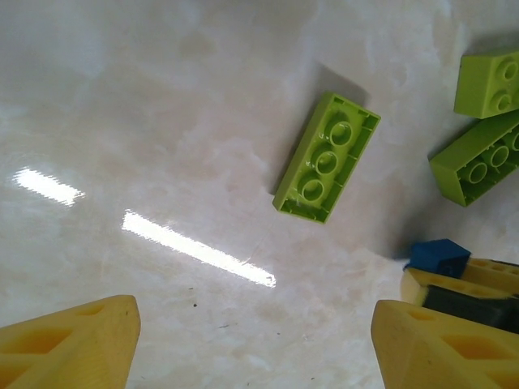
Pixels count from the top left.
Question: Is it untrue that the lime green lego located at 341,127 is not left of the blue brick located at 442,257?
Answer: Yes.

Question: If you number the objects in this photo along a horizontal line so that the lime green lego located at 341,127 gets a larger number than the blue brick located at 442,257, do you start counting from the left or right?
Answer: Right.

